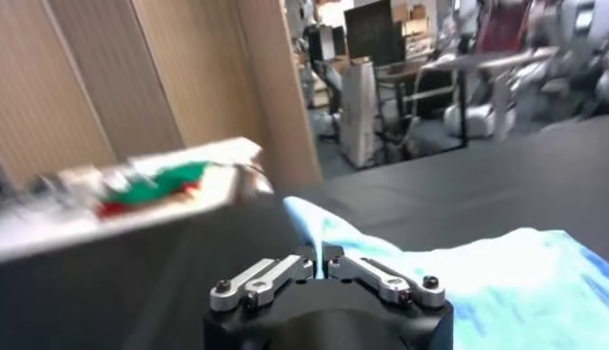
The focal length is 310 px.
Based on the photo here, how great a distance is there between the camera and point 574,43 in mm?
1635

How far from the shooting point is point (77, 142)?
5.796ft

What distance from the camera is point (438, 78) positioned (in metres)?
3.666

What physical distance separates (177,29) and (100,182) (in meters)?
1.086

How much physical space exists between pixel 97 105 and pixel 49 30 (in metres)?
0.406

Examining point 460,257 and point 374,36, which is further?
point 374,36

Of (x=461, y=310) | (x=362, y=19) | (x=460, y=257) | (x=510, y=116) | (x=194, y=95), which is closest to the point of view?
(x=461, y=310)

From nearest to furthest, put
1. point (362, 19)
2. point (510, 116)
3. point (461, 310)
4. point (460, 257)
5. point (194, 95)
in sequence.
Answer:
point (461, 310) → point (460, 257) → point (194, 95) → point (362, 19) → point (510, 116)

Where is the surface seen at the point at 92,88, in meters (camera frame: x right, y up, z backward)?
(-1.186, 0.486, -1.729)

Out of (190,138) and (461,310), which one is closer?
(461,310)

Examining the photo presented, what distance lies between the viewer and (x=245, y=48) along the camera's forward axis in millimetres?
1750

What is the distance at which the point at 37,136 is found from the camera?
5.459 feet

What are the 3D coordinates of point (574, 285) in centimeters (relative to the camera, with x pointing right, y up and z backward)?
(22.0, -9.0, -25.3)

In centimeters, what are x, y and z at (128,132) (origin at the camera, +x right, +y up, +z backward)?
(-100.9, 24.8, -177.8)

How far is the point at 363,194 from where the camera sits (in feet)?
1.725

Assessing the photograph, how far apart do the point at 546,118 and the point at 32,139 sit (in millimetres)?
3958

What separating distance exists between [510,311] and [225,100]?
5.635 ft

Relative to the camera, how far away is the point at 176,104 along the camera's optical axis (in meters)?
1.613

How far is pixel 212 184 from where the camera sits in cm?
74.4

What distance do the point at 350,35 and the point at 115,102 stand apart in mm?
1524

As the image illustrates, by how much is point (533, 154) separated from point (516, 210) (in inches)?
7.51

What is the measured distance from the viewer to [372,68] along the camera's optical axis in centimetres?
218.1

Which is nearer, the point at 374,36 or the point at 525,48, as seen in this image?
the point at 525,48
